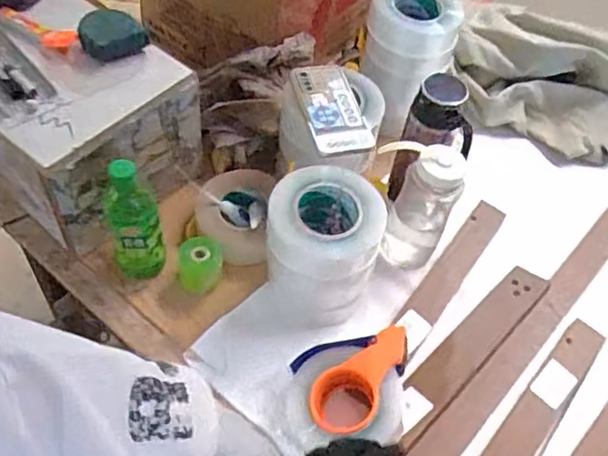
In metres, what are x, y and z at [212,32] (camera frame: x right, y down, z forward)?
(-0.160, -0.343, 1.065)

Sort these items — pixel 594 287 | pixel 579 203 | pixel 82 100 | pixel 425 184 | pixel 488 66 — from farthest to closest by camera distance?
1. pixel 488 66
2. pixel 579 203
3. pixel 594 287
4. pixel 425 184
5. pixel 82 100

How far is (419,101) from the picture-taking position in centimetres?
81.8

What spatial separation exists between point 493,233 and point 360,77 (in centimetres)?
31.9

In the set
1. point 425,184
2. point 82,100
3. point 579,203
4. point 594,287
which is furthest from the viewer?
point 579,203

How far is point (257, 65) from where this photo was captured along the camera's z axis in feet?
3.08

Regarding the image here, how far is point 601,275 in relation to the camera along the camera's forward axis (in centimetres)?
90.2

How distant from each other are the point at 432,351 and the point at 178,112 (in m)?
0.47

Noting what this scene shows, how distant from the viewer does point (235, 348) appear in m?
0.81

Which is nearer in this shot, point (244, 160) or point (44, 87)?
point (44, 87)

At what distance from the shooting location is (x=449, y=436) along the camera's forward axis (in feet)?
2.42

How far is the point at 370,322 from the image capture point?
0.83 metres

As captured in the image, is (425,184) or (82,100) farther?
(425,184)

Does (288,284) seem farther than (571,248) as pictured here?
No

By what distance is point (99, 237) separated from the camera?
32.09 inches

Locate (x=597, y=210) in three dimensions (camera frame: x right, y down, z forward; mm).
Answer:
(485, -29, 979)

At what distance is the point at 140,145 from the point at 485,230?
528mm

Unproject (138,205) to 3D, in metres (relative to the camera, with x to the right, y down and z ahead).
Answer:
(-0.208, -0.028, 0.766)

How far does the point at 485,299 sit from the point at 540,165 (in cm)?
30.5

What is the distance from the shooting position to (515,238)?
931mm

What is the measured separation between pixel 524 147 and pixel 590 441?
50.8 cm

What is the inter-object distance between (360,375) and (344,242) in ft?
0.53

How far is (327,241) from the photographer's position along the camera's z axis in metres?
0.71
